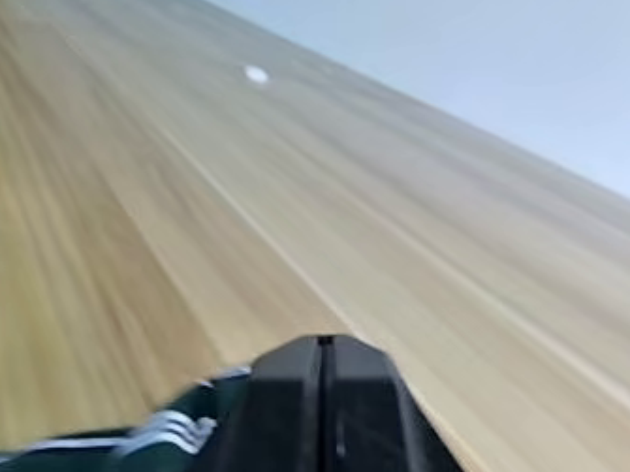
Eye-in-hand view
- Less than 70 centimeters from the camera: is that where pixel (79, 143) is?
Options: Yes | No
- Yes
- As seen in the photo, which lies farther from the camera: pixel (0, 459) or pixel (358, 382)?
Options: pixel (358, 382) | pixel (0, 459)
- pixel (0, 459)
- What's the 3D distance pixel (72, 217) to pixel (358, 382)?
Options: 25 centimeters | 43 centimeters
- 25 centimeters
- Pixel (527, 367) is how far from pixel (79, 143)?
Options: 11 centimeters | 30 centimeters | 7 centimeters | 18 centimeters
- 30 centimeters
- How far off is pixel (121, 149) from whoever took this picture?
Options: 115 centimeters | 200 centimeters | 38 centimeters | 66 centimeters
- 38 centimeters
